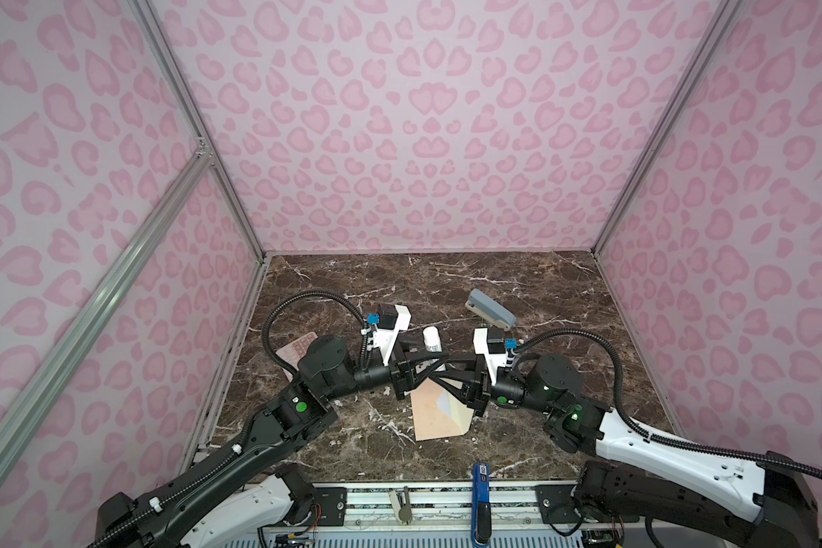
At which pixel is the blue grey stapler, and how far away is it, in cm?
(478, 302), 103.2 cm
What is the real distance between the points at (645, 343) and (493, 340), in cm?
77.1
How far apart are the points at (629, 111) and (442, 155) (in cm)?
48.4
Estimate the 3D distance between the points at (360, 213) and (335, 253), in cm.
18.7
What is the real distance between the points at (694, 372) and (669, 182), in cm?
49.3
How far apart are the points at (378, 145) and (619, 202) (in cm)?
75.5
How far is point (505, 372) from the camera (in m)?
0.59
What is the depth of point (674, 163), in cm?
91.6
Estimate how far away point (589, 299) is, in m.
1.10
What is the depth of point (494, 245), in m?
1.25
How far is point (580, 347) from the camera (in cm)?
99.1
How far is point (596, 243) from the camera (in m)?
1.24
